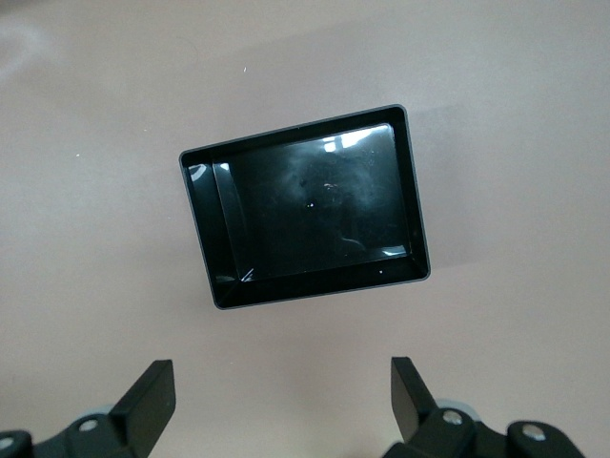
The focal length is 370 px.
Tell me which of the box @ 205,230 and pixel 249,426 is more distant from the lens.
Pixel 249,426.

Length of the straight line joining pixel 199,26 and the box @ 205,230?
Looks like 32.8 centimeters.

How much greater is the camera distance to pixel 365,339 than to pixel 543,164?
9.0 centimeters behind.

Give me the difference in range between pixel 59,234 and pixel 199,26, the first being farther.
Close to 10.0 centimeters.

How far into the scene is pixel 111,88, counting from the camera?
It's 62.2 centimeters away.

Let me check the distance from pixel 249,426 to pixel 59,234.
Close to 51.1 centimeters.

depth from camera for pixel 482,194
Its depth is about 57.3 centimeters.

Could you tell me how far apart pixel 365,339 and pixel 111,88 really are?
My estimate is 61.2 centimeters.

